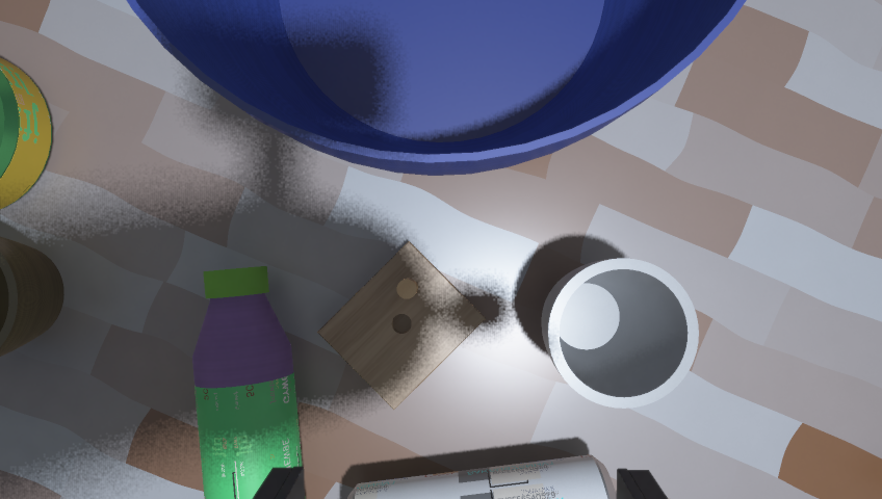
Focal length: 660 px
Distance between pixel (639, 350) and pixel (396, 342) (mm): 118
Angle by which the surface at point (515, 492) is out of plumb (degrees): 32
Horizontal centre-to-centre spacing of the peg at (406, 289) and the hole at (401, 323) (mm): 19
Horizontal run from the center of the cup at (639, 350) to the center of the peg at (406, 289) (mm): 92
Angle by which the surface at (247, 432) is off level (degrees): 15
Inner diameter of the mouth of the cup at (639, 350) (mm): 52
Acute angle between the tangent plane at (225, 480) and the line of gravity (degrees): 75
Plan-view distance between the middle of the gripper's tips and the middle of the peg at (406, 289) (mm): 40
